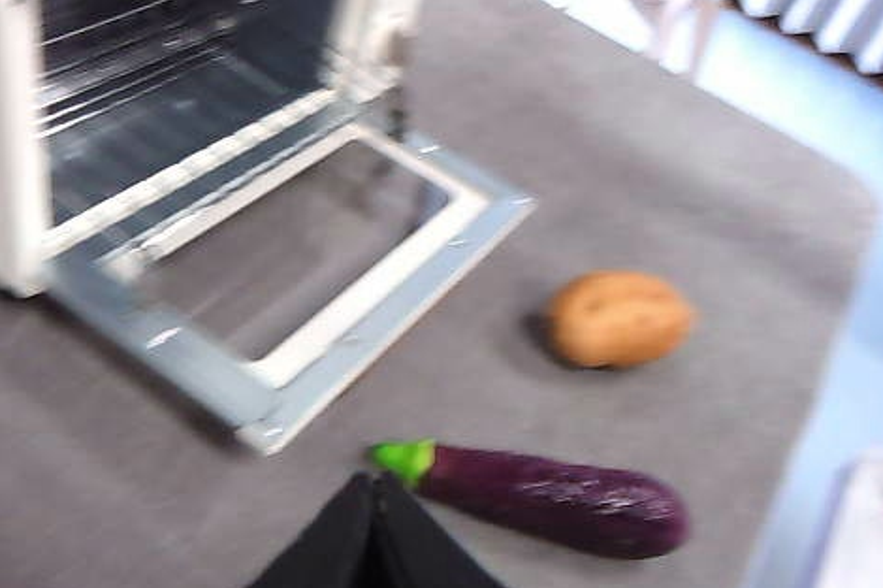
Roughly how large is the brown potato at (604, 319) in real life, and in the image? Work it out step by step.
Physical size ≈ 9.3 cm
Edge pixels: (550, 319), (693, 319)
Size in pixels = 693 - 550 = 143 px
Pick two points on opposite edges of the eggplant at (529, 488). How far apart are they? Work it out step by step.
Physical size ≈ 4.0 cm
Edge pixels: (523, 530), (534, 456)
Size in pixels = √((534 - 523)² + (530 - 456)²) = 75 px
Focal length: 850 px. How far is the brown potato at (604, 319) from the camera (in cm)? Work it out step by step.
Distance = focal length · physical size / size in pixels = 850 · 9.3 / 143 = 55.3 cm
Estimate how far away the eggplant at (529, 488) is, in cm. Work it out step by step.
Distance = focal length · physical size / size in pixels = 850 · 4.0 / 75 = 45.3 cm
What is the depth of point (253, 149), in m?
0.555
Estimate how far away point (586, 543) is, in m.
0.450
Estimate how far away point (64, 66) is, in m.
0.576
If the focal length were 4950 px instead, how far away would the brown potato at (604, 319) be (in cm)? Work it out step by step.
Distance = focal length · physical size / size in pixels = 4950 · 9.3 / 143 = 321.9 cm
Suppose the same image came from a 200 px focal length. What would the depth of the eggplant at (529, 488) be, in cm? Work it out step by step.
Distance = focal length · physical size / size in pixels = 200 · 4.0 / 75 = 10.7 cm
